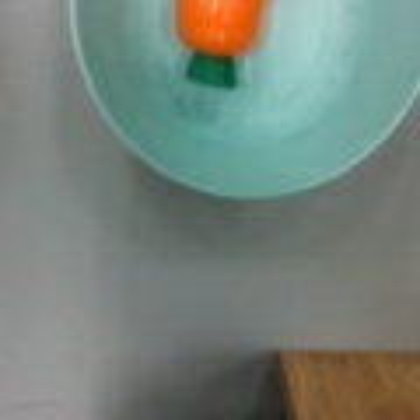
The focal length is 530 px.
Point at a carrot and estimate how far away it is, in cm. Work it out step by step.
Location: (218, 26)
Edges: (183, 43), (253, 43)
Size in pixels = 253 − 183 = 70 px
True size ≈ 2.7 cm
Distance from the camera = focal length × true size ÷ size in pixels = 530 × 2.7 ÷ 70 = 20.4 cm
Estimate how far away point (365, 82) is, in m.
0.219
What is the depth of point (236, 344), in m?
0.278
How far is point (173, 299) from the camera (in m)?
0.268
